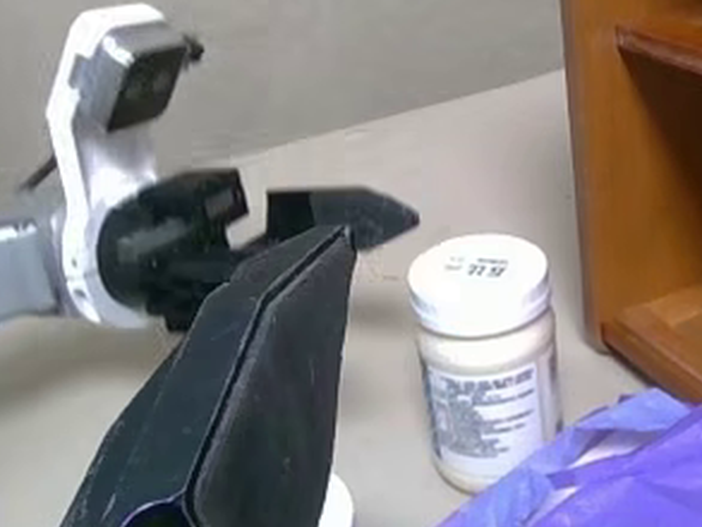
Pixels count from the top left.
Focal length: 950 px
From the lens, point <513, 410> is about 14.7 in away.
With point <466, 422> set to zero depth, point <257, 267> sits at -11.0 in.
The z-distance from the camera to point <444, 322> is 14.2 in.
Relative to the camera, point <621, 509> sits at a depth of 10.1 in.
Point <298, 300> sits 3.7 in from the camera.
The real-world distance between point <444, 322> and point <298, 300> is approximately 10.6 in.
